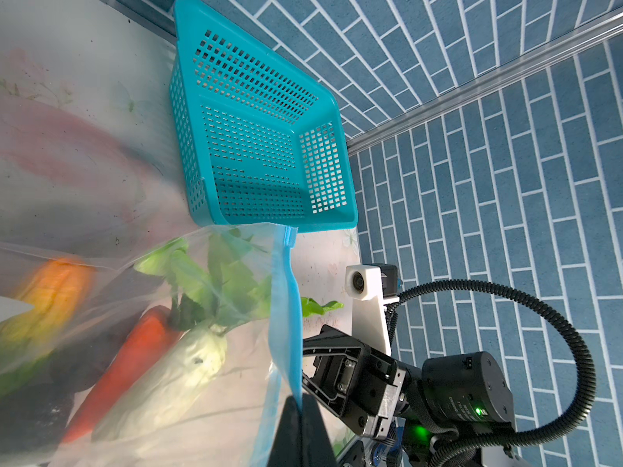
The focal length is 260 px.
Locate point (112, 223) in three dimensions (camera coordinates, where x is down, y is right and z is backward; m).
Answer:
(-0.010, -0.229, -0.290)

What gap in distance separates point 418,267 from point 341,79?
492 millimetres

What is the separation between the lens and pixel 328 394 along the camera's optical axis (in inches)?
8.65

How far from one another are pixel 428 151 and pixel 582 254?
39.1 cm

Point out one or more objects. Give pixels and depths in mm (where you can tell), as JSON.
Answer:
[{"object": "basket", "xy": [258, 133], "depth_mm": 513}, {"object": "zipper", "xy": [290, 302]}]

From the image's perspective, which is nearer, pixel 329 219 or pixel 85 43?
pixel 85 43

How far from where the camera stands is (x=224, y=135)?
0.44 meters

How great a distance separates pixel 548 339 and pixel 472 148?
44.0 centimetres

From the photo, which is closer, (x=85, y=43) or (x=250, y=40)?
(x=85, y=43)

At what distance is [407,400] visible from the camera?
245mm

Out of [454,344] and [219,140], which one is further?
[454,344]

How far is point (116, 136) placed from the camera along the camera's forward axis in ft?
1.03

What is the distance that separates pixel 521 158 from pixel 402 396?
628 mm

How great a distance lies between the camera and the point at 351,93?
0.64m

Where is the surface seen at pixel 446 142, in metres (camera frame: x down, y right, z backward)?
(-0.219, 0.351, -0.724)

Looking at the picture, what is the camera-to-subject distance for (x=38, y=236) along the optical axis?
0.783 ft

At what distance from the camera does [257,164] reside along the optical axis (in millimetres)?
497

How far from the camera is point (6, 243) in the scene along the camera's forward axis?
0.22 meters
